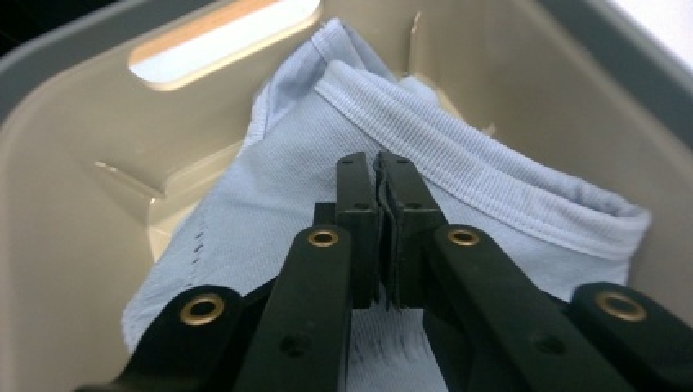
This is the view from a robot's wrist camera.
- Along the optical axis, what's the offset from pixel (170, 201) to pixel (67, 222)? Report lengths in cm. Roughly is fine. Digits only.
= -5
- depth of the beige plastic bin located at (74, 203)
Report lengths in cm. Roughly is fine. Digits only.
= 14
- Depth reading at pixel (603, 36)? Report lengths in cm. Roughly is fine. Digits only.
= 10
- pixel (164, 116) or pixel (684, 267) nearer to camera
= pixel (684, 267)
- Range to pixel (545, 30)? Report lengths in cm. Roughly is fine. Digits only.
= 11
